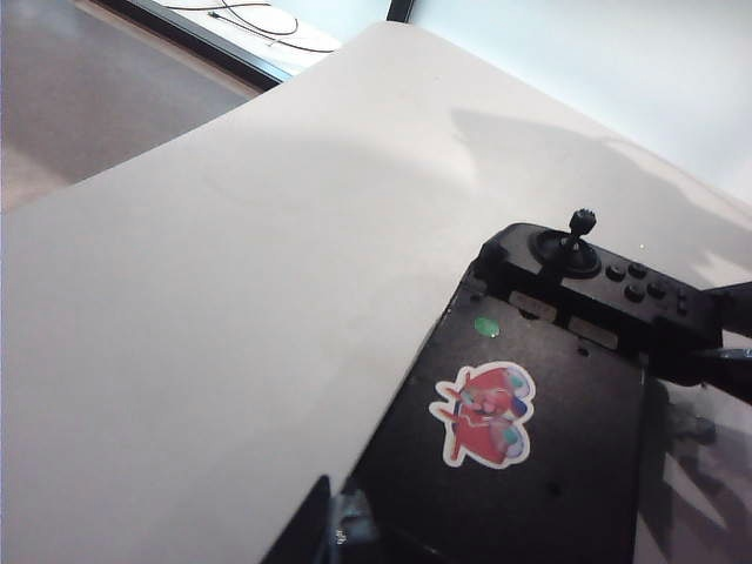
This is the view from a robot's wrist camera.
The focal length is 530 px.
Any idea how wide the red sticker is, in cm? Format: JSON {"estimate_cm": 3.6}
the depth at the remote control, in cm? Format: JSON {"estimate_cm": 16.5}
